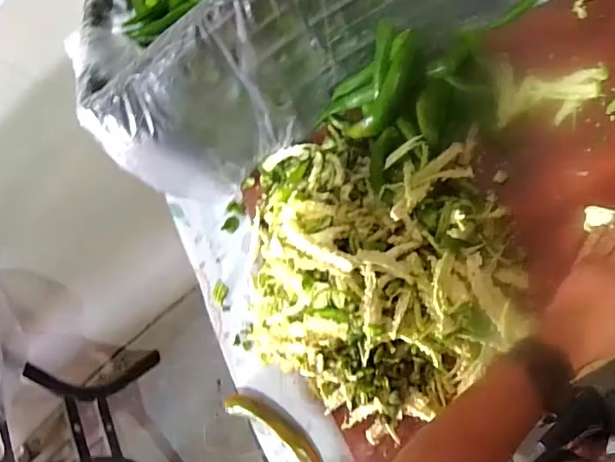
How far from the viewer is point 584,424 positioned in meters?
0.385

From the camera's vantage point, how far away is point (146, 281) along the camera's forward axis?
67.62 inches

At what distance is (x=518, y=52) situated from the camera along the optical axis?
55.1cm

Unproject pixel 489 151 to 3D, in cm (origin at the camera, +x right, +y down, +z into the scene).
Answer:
(19.1, -8.7, 54.7)

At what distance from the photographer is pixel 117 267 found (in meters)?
1.807

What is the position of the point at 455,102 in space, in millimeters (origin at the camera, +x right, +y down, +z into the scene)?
(154, -143, 566)

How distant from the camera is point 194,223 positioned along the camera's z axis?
74.0 centimetres

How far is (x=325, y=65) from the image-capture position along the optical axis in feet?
1.909

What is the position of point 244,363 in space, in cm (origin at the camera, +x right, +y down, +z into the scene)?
(-8.3, 15.3, 63.8)

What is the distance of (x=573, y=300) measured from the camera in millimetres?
406

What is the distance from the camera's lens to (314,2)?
0.490 meters

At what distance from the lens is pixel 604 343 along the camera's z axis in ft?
1.256
